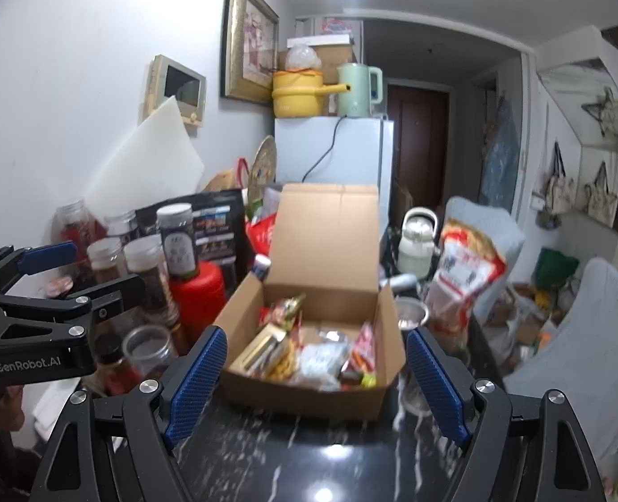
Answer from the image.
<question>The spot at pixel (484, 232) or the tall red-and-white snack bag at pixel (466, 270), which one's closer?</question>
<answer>the tall red-and-white snack bag at pixel (466, 270)</answer>
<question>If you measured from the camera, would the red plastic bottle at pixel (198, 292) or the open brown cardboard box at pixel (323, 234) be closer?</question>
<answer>the red plastic bottle</answer>
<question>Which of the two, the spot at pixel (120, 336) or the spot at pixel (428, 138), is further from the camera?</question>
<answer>the spot at pixel (428, 138)</answer>
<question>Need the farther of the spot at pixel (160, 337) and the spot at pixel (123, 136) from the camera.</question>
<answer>the spot at pixel (123, 136)</answer>
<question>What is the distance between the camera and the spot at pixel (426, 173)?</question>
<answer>approximately 359.2 cm</answer>
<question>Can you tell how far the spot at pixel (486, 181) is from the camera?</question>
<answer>approximately 184.3 cm</answer>
